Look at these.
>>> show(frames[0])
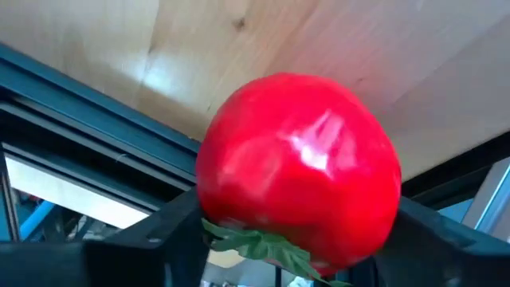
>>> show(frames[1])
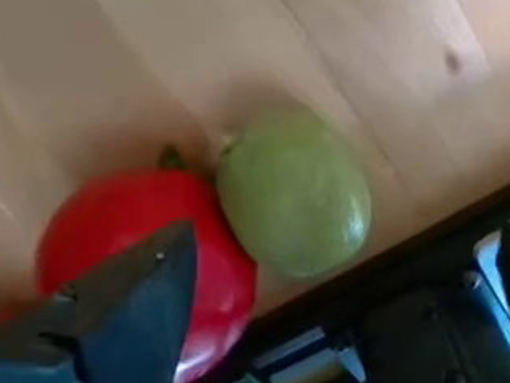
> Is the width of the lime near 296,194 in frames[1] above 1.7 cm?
Yes.
